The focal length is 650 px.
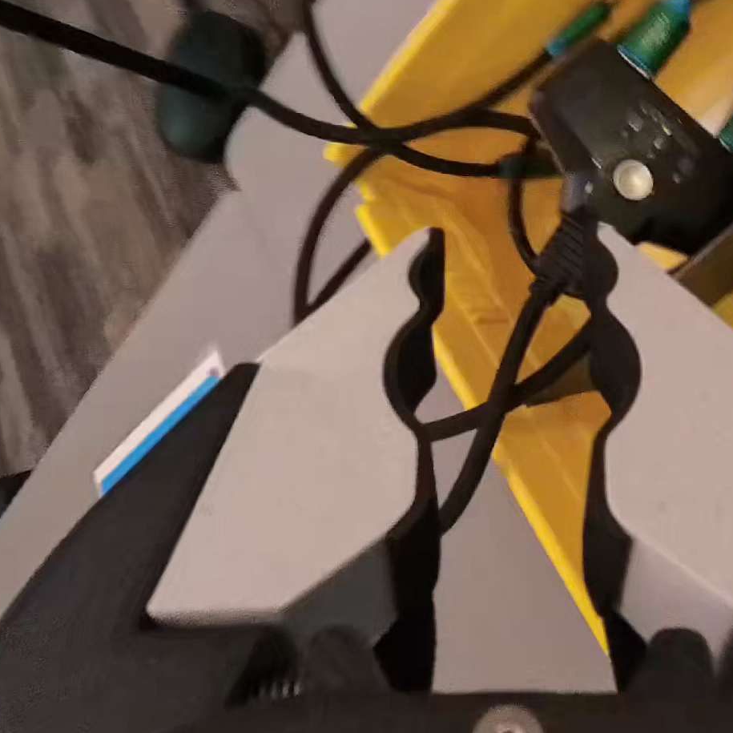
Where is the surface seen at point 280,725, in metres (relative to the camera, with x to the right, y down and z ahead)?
(-0.005, 0.027, 0.056)

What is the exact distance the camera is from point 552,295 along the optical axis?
0.229 metres

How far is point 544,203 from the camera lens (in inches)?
12.65

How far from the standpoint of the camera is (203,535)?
0.254ft

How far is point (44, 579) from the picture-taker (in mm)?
77

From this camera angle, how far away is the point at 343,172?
29.0 cm

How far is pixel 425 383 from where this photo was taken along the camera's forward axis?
11.3 centimetres

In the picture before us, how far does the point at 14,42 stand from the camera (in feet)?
8.778

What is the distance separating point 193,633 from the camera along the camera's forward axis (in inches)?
2.73

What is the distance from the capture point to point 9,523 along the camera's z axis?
0.829 meters
